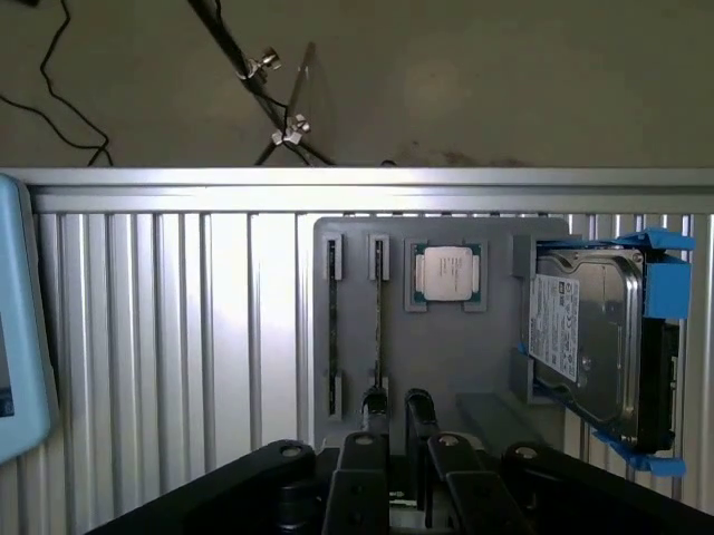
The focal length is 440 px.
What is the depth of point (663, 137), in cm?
119.9
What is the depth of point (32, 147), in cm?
119.1
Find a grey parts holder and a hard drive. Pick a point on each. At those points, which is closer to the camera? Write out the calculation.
Grey parts holder: at (450, 348), depth: about 35.5 cm
Hard drive: at (604, 357), depth: about 23.1 cm
Depths: 23.1 < 35.5
Answer: hard drive
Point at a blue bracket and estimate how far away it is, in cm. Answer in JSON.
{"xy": [673, 467], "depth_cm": 20.0}
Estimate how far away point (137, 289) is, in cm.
36.1
